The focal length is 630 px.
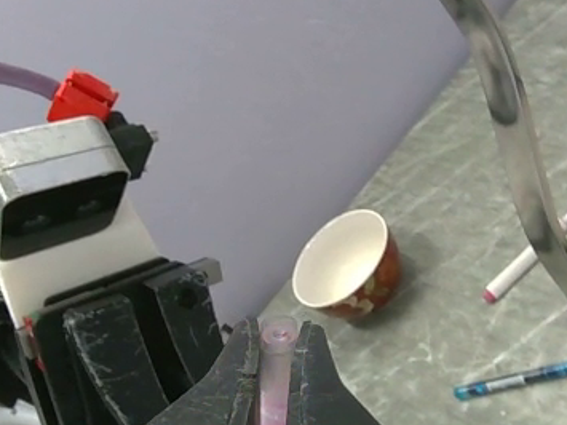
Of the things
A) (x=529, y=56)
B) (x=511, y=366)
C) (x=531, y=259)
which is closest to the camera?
(x=511, y=366)

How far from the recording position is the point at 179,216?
28.77 inches

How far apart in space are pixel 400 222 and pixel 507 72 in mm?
367

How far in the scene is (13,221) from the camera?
0.193 meters

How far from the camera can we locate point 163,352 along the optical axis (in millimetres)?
221

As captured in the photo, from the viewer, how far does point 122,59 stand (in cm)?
66.7

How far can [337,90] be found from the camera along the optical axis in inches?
30.54

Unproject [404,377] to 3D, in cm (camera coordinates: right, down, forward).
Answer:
(10.9, 14.9, 55.2)

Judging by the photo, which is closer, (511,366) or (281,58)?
(511,366)

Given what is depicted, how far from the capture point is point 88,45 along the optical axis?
2.138 ft

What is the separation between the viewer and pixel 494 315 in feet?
1.733

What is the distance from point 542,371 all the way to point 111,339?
0.363 metres

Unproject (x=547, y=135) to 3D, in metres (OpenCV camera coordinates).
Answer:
(0.263, -0.077, 0.623)

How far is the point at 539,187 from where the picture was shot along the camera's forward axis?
0.352 meters

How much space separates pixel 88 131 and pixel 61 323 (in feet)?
0.209

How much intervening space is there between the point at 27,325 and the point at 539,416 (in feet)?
1.239

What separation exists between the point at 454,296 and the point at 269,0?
0.385 metres

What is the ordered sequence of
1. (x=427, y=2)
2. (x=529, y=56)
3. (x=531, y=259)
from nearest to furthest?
1. (x=531, y=259)
2. (x=529, y=56)
3. (x=427, y=2)

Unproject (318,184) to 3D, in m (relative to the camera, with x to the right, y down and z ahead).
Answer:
(0.045, -0.034, 0.795)

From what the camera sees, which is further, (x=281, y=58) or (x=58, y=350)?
(x=281, y=58)

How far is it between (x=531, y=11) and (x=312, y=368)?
77.8cm

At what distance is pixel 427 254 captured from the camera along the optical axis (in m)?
0.633

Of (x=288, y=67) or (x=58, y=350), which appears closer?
(x=58, y=350)
